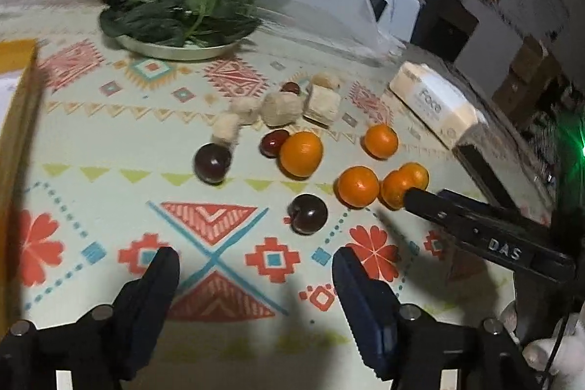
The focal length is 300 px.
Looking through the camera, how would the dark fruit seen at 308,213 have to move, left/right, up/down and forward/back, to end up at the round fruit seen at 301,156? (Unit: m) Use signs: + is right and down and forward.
(-0.002, -0.039, 0.024)
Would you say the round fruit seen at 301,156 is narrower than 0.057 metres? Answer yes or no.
yes
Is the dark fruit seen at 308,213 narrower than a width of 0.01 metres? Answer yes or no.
no
